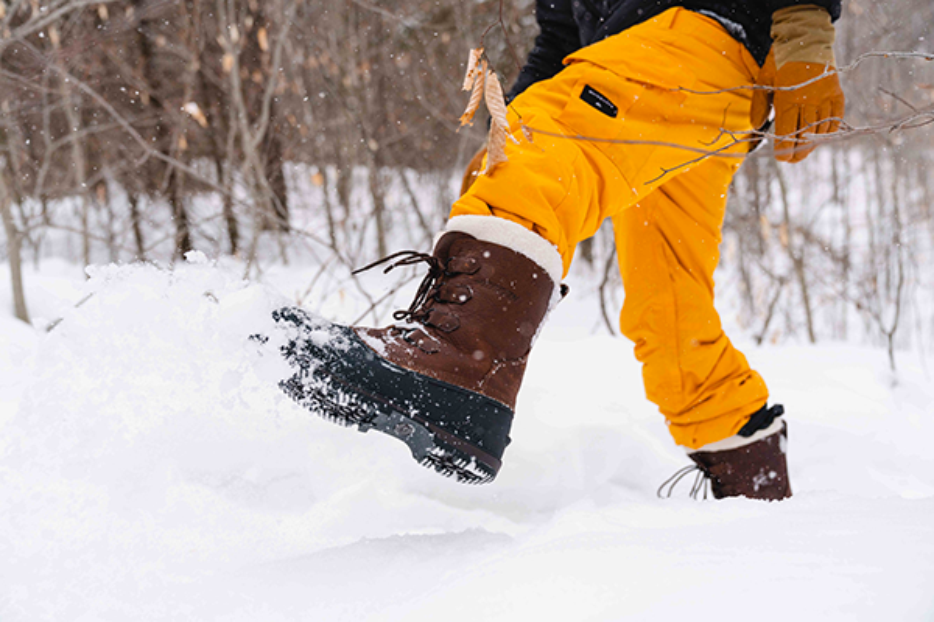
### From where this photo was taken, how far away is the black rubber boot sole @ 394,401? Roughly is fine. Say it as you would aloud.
Eight hundred ninety-four millimetres

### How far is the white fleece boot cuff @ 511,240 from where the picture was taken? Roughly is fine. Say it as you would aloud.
Nine hundred forty-three millimetres

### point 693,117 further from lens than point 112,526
Yep

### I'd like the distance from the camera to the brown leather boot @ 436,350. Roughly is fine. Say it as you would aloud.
Nine hundred thirty millimetres

